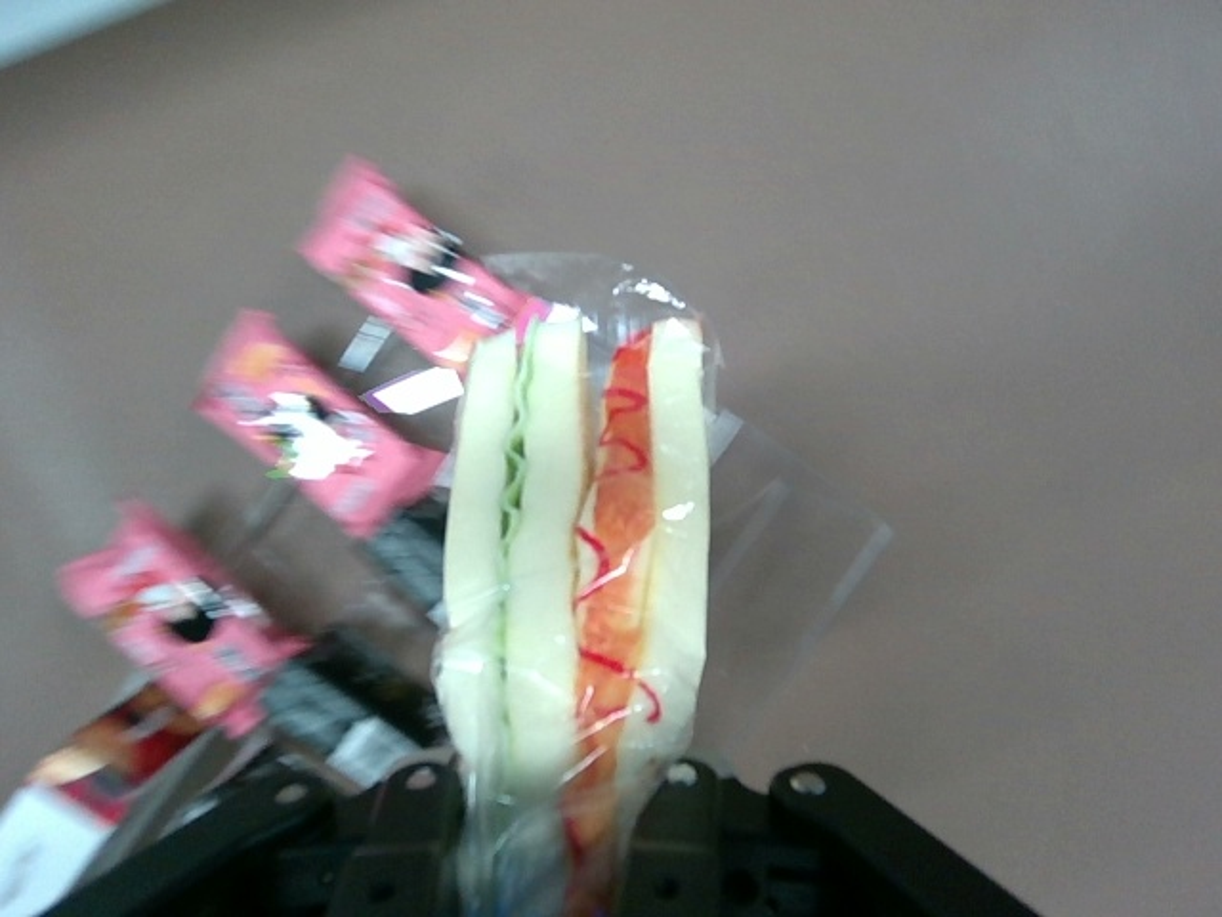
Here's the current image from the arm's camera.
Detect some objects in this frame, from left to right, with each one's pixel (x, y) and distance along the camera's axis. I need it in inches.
- pink snack packet: [159, 597]; 14.0 in
- pink snack packet: [258, 388]; 13.8 in
- pink snack packet: [413, 274]; 13.7 in
- clear plastic stand: [789, 547]; 16.6 in

